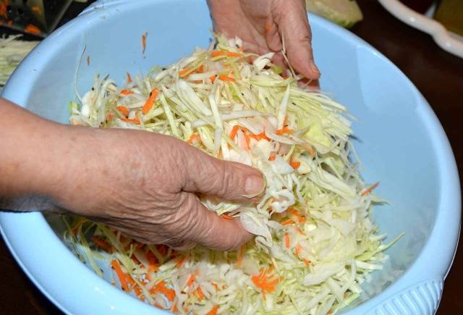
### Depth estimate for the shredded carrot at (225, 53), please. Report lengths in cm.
74.7

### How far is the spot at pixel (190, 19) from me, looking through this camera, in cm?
79.3

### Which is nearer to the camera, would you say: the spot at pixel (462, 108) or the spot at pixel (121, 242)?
spot at pixel (121, 242)

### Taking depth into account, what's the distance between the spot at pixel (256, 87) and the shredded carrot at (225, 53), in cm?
5.0

